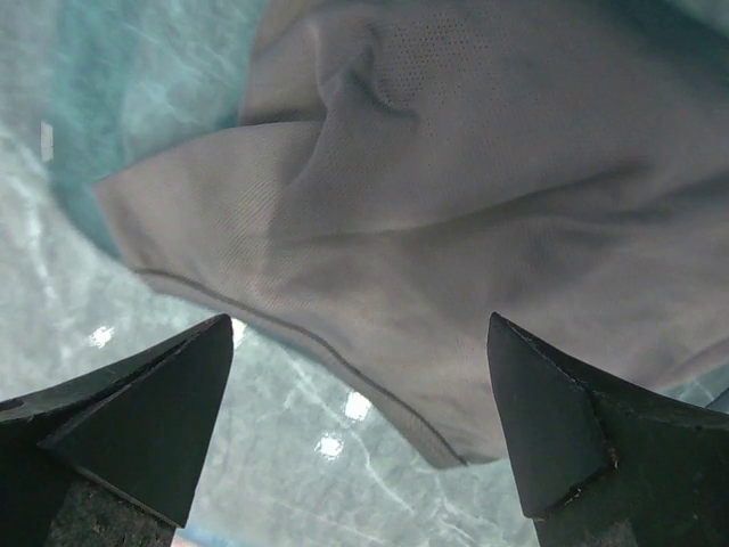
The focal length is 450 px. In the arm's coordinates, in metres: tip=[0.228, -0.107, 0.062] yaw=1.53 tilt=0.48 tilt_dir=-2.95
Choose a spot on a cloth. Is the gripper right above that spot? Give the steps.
Cloth: at (436, 165)
Where the gripper would land: (366, 300)
Offset right in the picture ≈ 0.024 m
Offset up in the picture ≈ 0.050 m
Picture right, in the arm's axes = (cos(yaw), sin(yaw)) = (cos(1.53), sin(1.53)) = (0.041, 0.999)
Picture up, in the arm's axes = (-sin(yaw), cos(yaw)) = (-0.999, 0.041)
Move = offset right × picture right + offset up × picture up = 0.024 × (0.041, 0.999) + 0.050 × (-0.999, 0.041) = (-0.049, 0.026) m
New position = tip + move = (0.228, -0.107) + (-0.049, 0.026) = (0.179, -0.081) m
Length of the move = √((-0.049)² + 0.026²) = 0.055 m
Lined up (within 0.02 m)? 0.055 ≥ 0.02, so no
